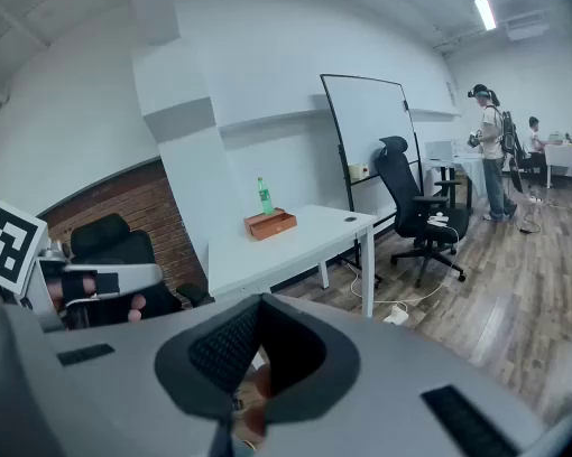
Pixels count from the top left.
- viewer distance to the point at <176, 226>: 111.0 cm
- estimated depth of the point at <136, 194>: 92.6 cm
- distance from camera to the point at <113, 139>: 68.0 cm
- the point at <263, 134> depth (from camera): 119.8 cm
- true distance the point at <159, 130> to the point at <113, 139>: 38.9 cm
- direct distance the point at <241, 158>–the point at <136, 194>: 83.8 cm
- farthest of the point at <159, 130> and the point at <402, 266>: the point at <402, 266>
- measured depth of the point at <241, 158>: 117.8 cm
